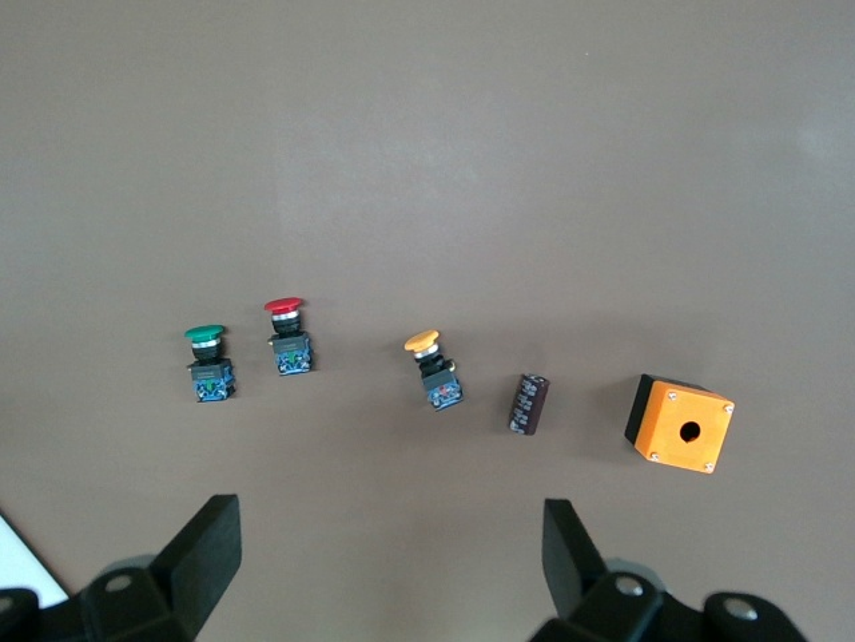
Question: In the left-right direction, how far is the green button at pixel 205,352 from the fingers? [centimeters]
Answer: left: 22.4 centimeters

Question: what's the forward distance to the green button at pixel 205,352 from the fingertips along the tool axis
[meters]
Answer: 0.382 meters

